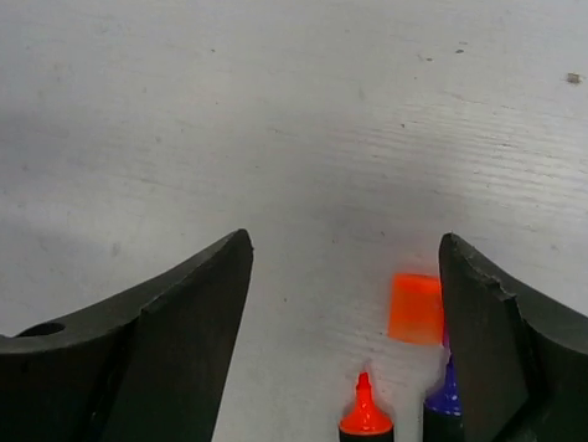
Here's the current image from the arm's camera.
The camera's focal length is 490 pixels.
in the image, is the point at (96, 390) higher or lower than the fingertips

lower

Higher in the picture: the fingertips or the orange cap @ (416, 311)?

the fingertips

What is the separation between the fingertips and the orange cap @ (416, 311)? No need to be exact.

98 mm

